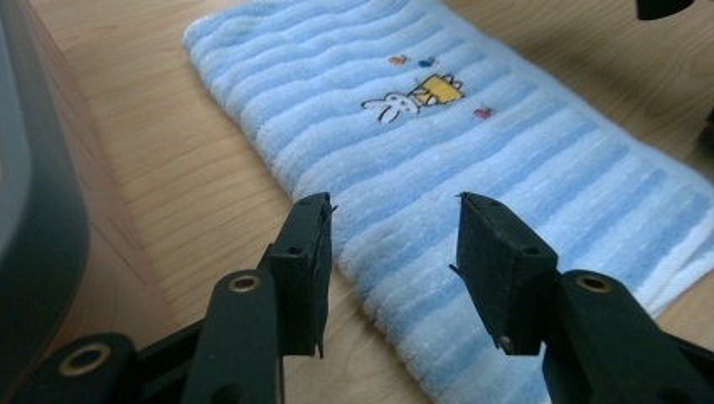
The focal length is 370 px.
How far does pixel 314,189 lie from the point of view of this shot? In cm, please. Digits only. 14.7
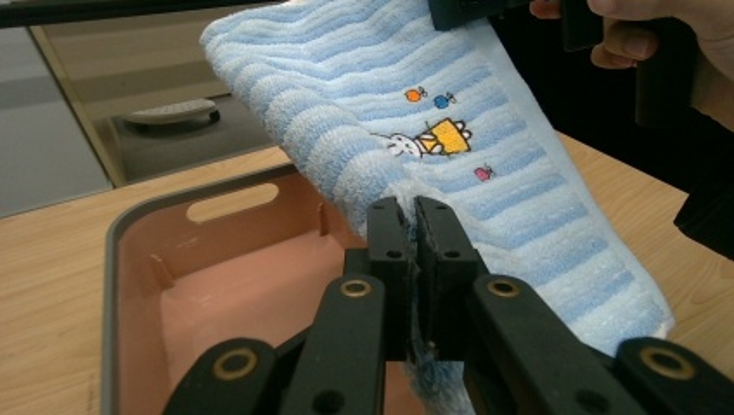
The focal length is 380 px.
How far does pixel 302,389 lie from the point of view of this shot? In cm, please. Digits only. 4.8
